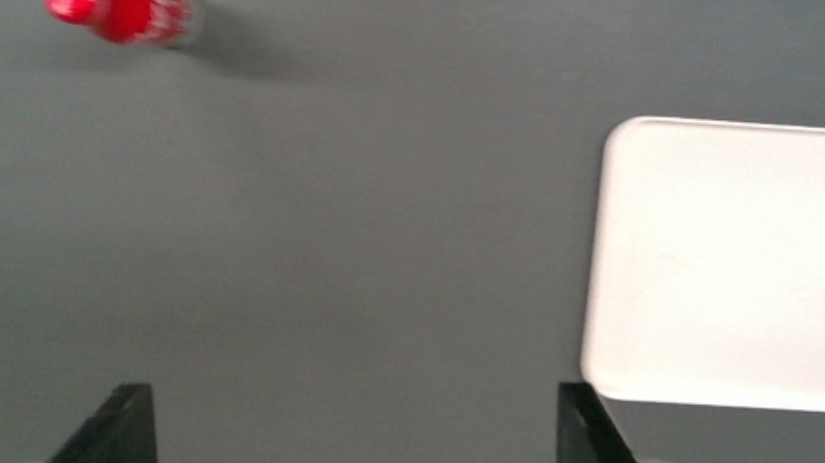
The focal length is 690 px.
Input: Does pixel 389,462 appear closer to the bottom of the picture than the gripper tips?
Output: yes
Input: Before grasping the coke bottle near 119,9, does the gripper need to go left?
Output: yes
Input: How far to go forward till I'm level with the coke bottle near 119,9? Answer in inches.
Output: 11.7in
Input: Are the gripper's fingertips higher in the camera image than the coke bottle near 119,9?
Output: no
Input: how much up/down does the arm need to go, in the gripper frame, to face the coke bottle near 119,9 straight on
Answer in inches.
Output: up by 4.4in
